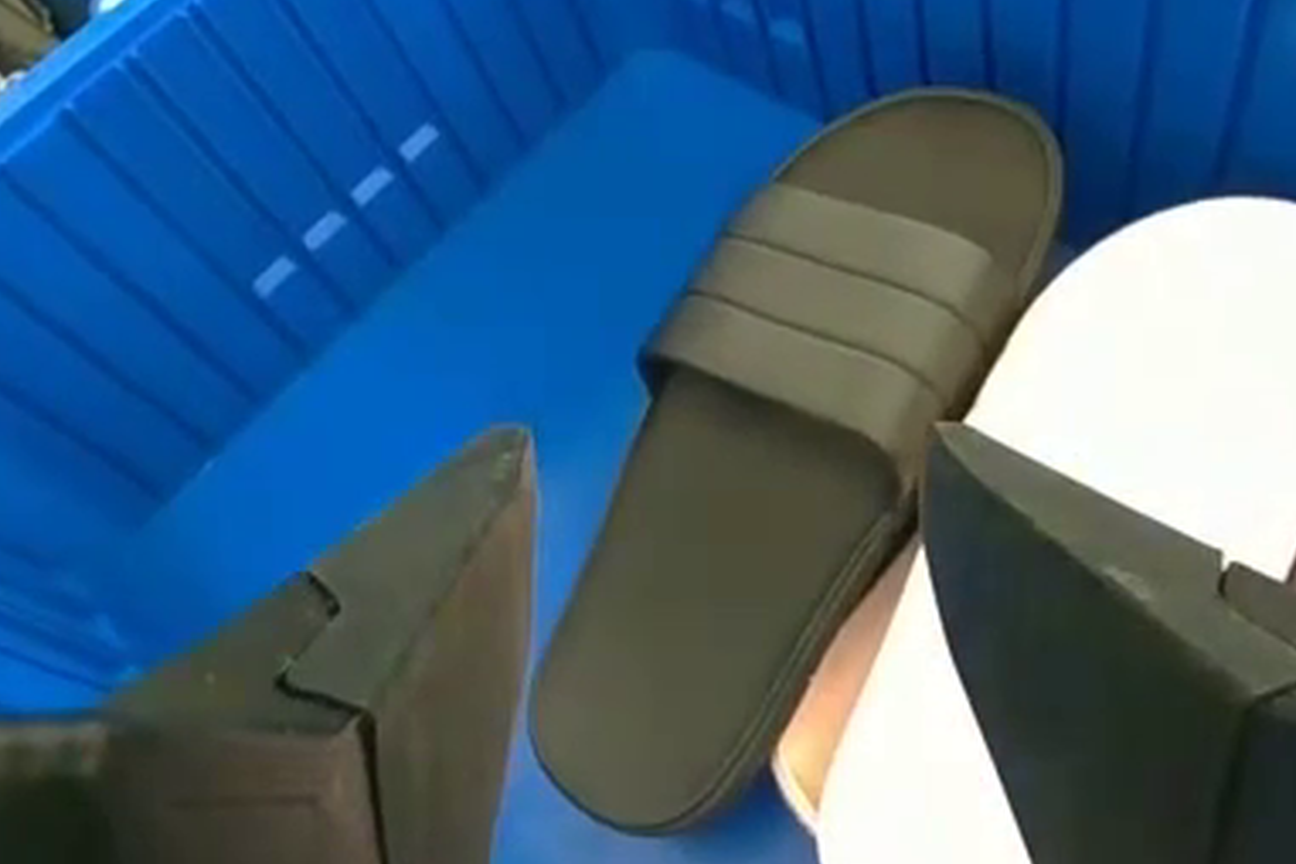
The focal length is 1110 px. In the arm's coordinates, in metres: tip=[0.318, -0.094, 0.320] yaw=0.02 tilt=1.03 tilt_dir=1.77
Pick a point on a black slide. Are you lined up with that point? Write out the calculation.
Black slide: at (838, 324)
Spot straight below the gripper: (940, 852)
Offset right in the picture ≈ -0.009 m
Offset up in the picture ≈ 0.153 m
Picture right, in the arm's axes = (cos(yaw), sin(yaw)) = (cos(0.02), sin(0.02)) = (1.000, 0.020)
Picture up, in the arm's axes = (-sin(yaw), cos(yaw)) = (-0.020, 1.000)
Move = offset right × picture right + offset up × picture up = -0.009 × (1.000, 0.020) + 0.153 × (-0.020, 1.000) = (-0.012, 0.153) m
Goal = tip + move = (0.318, -0.094) + (-0.012, 0.153) = (0.306, 0.059) m
Length of the move = √((-0.012)² + 0.153²) = 0.153 m
Lined up (within 0.02 m)? 0.153 ≥ 0.02, so no
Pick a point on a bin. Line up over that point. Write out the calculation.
Bin: at (307, 236)
Spot straight below the gripper: (940, 852)
Offset right in the picture ≈ -0.252 m
Offset up in the picture ≈ 0.279 m
Picture right, in the arm's axes = (cos(yaw), sin(yaw)) = (cos(0.02), sin(0.02)) = (1.000, 0.020)
Picture up, in the arm's axes = (-sin(yaw), cos(yaw)) = (-0.020, 1.000)
Move = offset right × picture right + offset up × picture up = -0.252 × (1.000, 0.020) + 0.279 × (-0.020, 1.000) = (-0.258, 0.274) m
Goal = tip + move = (0.318, -0.094) + (-0.258, 0.274) = (0.060, 0.180) m
Length of the move = √((-0.258)² + 0.274²) = 0.376 m
Lined up to begin with (within 0.02 m)? 0.376 ≥ 0.02, so no
